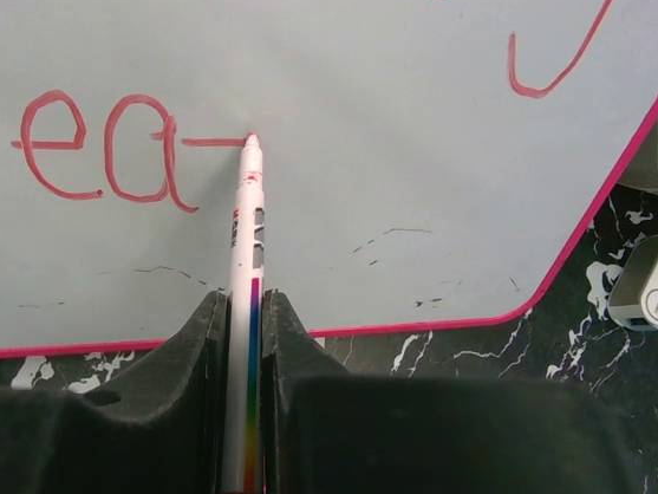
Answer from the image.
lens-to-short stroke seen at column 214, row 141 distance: 18.5 centimeters
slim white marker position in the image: column 249, row 240
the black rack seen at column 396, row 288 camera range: no black rack in this image
